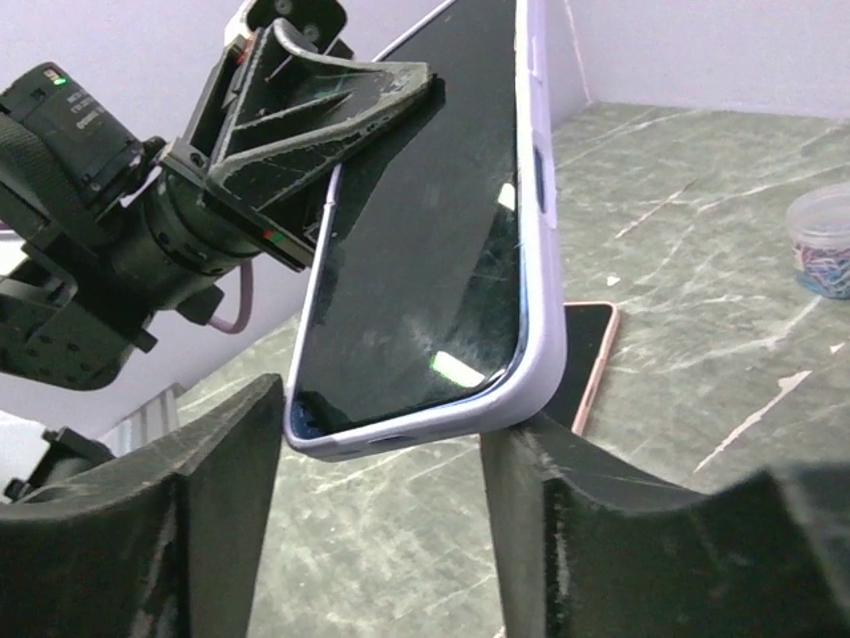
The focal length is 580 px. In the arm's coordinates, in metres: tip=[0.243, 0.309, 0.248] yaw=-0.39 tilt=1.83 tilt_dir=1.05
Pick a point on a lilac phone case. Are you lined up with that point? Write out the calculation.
Lilac phone case: pixel (542, 253)
Going straight down, the gripper lands at: (384, 388)
Error right in the picture ≈ 0.049 m
Error up in the picture ≈ -0.017 m (measured parallel to the ground, though from here the point appears above the landing spot)
Picture right, in the arm's axes = (cos(yaw), sin(yaw)) = (cos(-0.39), sin(-0.39)) = (0.925, -0.380)
Picture up, in the arm's axes = (-sin(yaw), cos(yaw)) = (0.380, 0.925)
Move = error right × picture right + error up × picture up = 0.049 × (0.925, -0.380) + (-0.017) × (0.380, 0.925) = (0.039, -0.034) m
Target = tip + move = (0.243, 0.309) + (0.039, -0.034) = (0.282, 0.275) m
Distance to move = √(0.039² + (-0.034)²) = 0.052 m
Lined up (within 0.02 m)? 0.052 ≥ 0.02, so no
